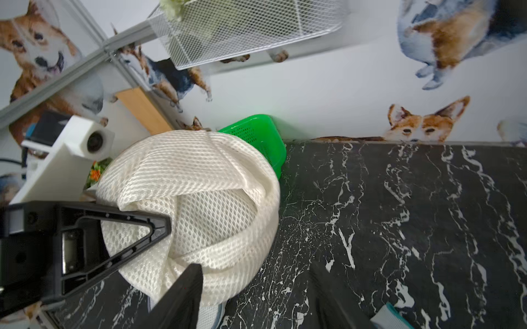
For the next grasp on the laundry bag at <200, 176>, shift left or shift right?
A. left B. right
A
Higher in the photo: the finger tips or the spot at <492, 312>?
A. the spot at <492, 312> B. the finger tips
B
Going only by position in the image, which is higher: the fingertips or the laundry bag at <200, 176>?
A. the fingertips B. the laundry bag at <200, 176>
B
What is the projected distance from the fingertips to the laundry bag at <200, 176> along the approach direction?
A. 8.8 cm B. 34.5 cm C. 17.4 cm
A
